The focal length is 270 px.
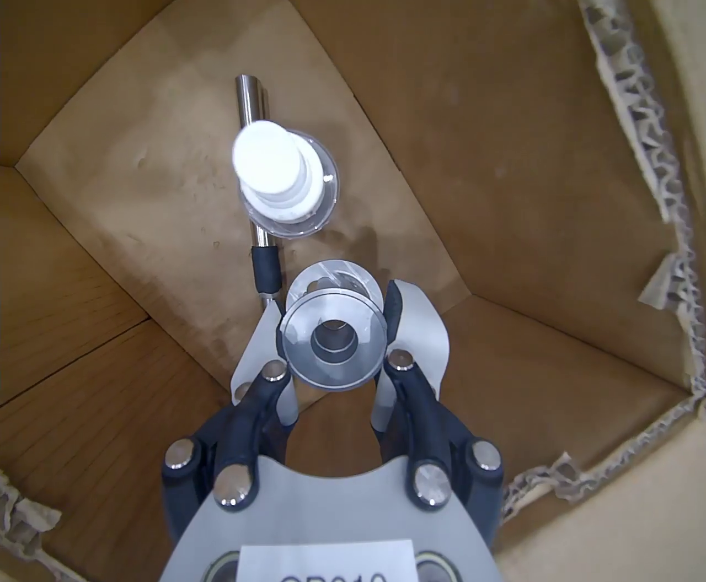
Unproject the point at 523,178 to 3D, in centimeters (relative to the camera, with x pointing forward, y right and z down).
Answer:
(9.5, 6.6, -4.2)

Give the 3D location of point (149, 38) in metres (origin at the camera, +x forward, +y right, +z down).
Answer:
(0.156, -0.128, -0.167)

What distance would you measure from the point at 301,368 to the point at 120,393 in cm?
12.9

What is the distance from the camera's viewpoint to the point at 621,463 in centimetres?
9.0

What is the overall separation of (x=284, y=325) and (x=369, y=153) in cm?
14.9

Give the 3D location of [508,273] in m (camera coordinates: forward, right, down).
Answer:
(0.152, 0.095, -0.010)

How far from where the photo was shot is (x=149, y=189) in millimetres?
183

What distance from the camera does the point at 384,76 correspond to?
0.128m

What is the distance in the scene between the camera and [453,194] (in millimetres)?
147

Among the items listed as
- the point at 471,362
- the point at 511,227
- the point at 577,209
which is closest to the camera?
the point at 577,209

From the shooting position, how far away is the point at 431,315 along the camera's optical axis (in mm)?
97

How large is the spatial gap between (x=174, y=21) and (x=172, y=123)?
6.5cm

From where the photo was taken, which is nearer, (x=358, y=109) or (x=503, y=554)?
(x=503, y=554)

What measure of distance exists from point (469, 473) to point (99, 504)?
15.8 centimetres

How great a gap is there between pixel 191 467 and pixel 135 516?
108mm

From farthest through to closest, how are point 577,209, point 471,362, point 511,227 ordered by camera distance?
point 471,362
point 511,227
point 577,209

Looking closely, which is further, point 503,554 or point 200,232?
point 200,232

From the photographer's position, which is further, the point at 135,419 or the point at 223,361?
the point at 223,361

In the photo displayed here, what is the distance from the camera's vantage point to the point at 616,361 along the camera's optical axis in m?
0.113

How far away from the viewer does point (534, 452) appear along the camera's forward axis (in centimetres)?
11.1

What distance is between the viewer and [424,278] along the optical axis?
0.715 ft

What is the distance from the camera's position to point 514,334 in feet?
0.541

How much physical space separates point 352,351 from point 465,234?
11.4 centimetres
